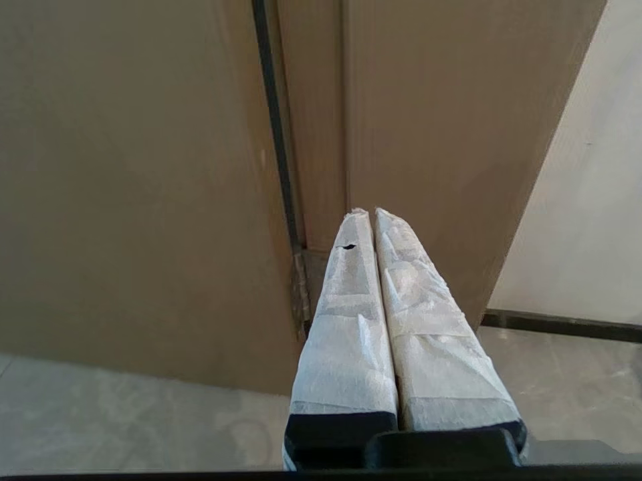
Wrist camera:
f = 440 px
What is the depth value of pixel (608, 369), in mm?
790 mm
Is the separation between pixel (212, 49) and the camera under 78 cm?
yes
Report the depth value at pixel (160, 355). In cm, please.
74.1 cm
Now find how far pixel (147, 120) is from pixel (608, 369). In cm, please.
86.9 cm
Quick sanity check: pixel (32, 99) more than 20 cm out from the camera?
yes
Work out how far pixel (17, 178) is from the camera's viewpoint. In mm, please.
467 mm
